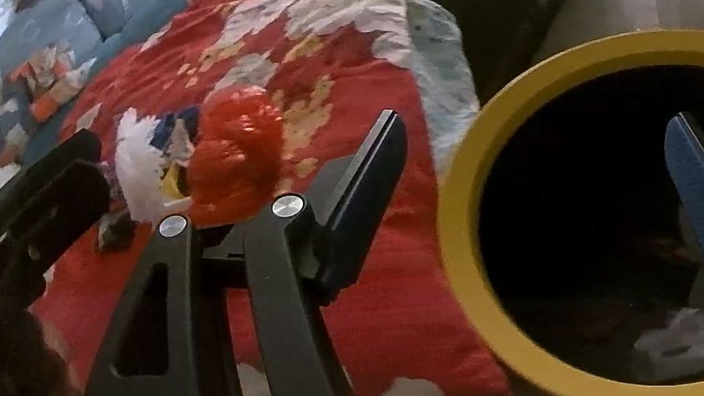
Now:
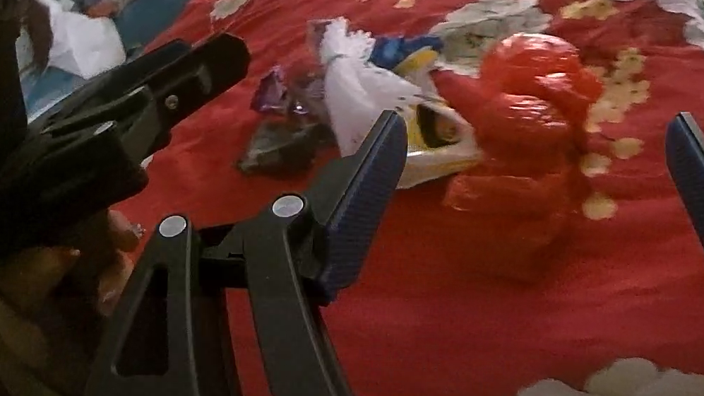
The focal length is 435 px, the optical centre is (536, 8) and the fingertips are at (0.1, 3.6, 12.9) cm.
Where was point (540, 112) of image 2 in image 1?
[221, 151]
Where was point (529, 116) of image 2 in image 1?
[212, 156]
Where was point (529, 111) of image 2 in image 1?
[213, 152]
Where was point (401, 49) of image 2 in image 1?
[169, 123]
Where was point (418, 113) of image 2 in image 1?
[176, 171]
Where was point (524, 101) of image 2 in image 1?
[212, 145]
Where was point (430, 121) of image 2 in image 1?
[187, 178]
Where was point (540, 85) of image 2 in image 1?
[226, 129]
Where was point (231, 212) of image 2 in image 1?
[97, 286]
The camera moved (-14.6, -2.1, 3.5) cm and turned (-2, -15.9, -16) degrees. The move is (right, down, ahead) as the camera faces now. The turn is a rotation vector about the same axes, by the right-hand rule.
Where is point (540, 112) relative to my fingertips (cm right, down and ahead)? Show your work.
Match in image 1: (221, 151)
Lens distortion: too large to triangulate
Estimated depth: about 21.4 cm
Right of the camera = (x - centre x) * depth / focal length = (540 - 536) * 21.4 / 435 = 0.2 cm
Down from the camera = (y - centre y) * depth / focal length = (112 - 8) * 21.4 / 435 = 5.1 cm
From the fingertips = (right, down, depth) - fingertips = (0.2, 5.1, 21.4) - (0.1, 3.6, 12.9) = (0.1, 1.5, 8.5) cm
Would the fingertips close on that exact spot? no
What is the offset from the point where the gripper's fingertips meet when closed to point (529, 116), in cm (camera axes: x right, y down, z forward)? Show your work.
Match in image 1: (212, 156)
Lens distortion: too large to triangulate
Estimated depth: about 21.0 cm
Right of the camera = (x - centre x) * depth / focal length = (529 - 536) * 21.0 / 435 = -0.3 cm
Down from the camera = (y - centre y) * depth / focal length = (116 - 8) * 21.0 / 435 = 5.2 cm
From the fingertips = (right, down, depth) - fingertips = (-0.3, 5.2, 21.0) - (0.1, 3.6, 12.9) = (-0.4, 1.6, 8.1) cm
Would the fingertips close on that exact spot? no
